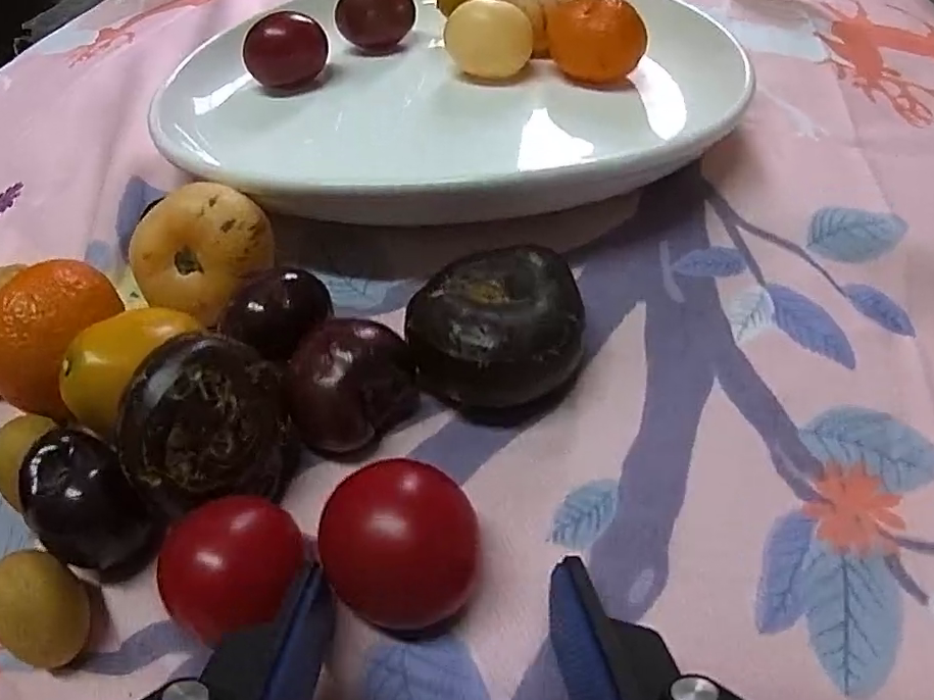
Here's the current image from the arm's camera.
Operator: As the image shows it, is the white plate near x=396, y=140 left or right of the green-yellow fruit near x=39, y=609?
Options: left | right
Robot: right
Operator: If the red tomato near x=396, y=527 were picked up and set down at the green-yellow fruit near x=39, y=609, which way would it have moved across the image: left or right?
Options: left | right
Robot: left
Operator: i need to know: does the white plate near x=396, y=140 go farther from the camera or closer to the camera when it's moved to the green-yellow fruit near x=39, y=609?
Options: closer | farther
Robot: closer
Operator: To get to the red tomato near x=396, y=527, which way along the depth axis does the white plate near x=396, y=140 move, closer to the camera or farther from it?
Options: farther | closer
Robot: closer
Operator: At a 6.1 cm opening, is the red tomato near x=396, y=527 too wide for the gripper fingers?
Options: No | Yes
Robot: No
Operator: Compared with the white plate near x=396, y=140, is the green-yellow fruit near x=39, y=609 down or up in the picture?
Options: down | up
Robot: down
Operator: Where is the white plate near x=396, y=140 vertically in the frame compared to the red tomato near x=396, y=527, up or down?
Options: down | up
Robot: up
